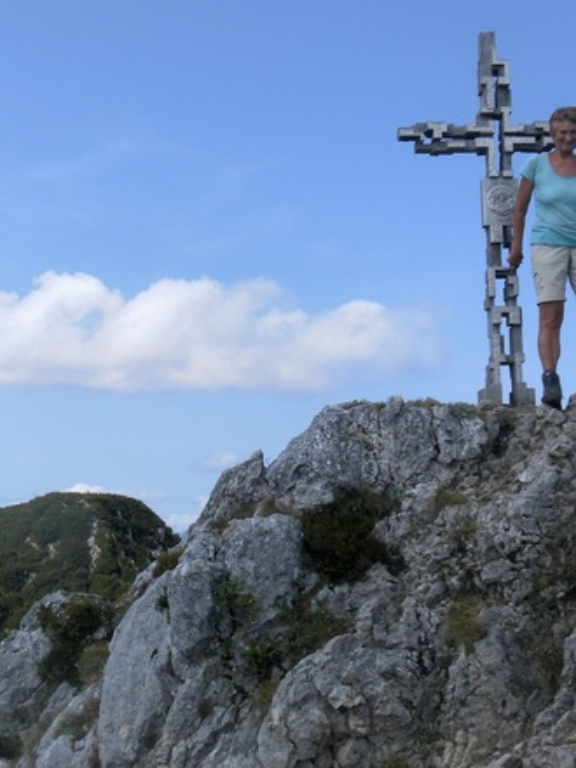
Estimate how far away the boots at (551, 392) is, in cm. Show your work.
Edges: (552, 370), (552, 408)
Physical size ≈ 20.1 cm
Size in pixels = 408 - 370 = 38 px
Focal length ≈ 1040 px
Depth = focal length · physical size / size in pixels = 1040 · 20.1 / 38 = 550.1 cm
